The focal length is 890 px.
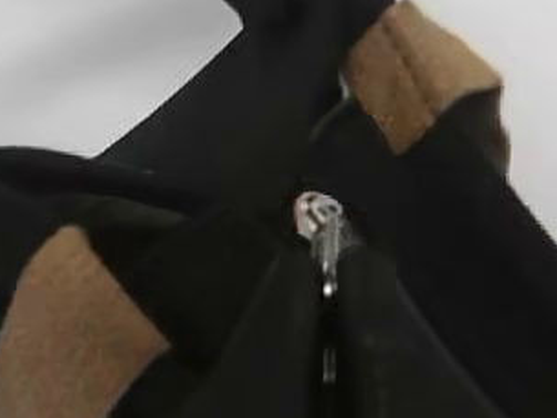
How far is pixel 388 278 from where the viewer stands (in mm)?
109

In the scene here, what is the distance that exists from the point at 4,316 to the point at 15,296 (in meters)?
0.010

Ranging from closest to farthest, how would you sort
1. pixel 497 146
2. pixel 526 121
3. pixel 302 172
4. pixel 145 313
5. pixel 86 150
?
pixel 145 313 < pixel 302 172 < pixel 497 146 < pixel 86 150 < pixel 526 121

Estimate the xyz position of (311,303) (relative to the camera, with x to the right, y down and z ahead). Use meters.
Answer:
(0.004, 0.011, 0.102)

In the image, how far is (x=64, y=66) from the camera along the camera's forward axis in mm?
360

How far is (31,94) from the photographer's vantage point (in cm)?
35.5

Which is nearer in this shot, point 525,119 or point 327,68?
point 327,68

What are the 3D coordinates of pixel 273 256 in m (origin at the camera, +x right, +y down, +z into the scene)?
(-0.001, 0.008, 0.151)

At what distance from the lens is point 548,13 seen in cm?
42.2

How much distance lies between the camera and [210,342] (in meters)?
0.145

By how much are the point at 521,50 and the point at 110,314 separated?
0.318 m

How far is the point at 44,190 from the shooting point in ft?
0.487

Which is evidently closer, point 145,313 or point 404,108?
point 145,313

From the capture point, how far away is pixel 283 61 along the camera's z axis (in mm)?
210

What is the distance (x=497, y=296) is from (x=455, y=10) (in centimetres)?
26.5

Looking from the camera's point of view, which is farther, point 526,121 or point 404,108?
point 526,121

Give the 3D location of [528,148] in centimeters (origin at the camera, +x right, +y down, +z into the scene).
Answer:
(11.2, -2.7, 39.5)

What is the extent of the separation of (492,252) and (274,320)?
88 millimetres

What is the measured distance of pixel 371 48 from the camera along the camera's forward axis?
18.3 centimetres

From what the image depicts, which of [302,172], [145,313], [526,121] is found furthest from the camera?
[526,121]

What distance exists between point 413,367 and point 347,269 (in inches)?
0.94

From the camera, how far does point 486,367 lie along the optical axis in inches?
6.61
